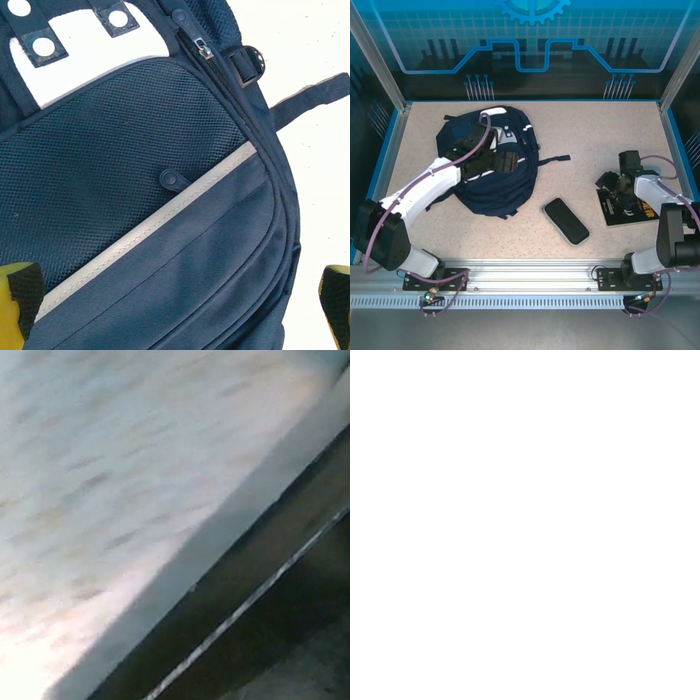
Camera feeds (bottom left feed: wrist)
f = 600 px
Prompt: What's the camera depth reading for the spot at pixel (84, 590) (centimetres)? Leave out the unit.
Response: 11.6

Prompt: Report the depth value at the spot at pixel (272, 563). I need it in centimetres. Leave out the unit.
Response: 9.5

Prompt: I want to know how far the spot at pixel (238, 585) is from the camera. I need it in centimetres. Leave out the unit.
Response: 9.8

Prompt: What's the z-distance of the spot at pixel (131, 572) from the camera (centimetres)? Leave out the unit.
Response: 11.1

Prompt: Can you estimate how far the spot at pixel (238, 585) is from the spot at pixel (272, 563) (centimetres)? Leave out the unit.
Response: 0.7

